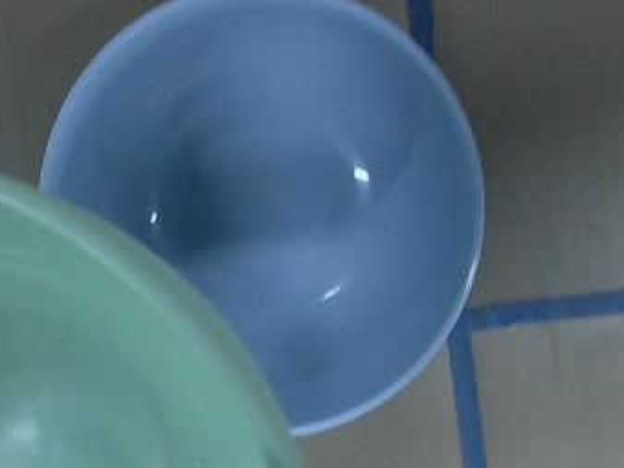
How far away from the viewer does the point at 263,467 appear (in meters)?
0.157

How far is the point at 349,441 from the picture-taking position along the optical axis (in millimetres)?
354

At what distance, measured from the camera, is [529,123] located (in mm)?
340

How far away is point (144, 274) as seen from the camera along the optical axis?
0.214 m

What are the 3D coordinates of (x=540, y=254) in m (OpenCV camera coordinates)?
(0.090, 0.008, 0.346)

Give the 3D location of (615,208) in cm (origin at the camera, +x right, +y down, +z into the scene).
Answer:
(11.9, -1.0, 34.4)

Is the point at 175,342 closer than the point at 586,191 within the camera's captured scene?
Yes

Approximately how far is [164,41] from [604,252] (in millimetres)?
191

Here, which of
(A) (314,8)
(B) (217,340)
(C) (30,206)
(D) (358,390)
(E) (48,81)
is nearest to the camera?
(C) (30,206)

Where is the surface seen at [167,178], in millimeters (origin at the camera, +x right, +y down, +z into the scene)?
(-56, -21, 325)

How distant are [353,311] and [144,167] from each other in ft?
0.320

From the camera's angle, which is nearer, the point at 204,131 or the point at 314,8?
the point at 314,8

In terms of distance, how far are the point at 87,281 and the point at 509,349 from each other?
8.83 inches

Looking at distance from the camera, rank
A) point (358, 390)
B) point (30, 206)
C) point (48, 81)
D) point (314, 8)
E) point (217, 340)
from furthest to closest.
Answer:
point (48, 81) > point (358, 390) > point (314, 8) > point (217, 340) > point (30, 206)

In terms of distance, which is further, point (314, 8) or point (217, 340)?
point (314, 8)

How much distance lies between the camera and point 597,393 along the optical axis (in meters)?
0.352

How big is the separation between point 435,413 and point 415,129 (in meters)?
0.123

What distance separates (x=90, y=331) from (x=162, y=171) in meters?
0.158

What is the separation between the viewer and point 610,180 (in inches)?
13.48

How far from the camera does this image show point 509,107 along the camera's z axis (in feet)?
1.111

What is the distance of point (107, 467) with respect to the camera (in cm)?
18.1

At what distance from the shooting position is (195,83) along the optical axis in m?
0.309
